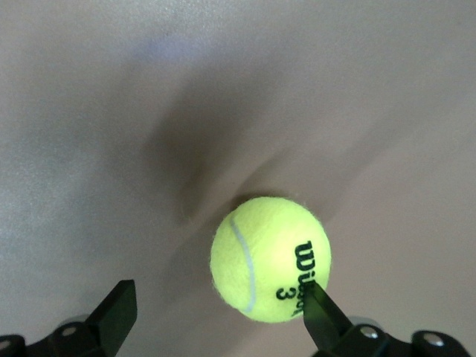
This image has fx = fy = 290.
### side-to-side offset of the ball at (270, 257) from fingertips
right 0.025m

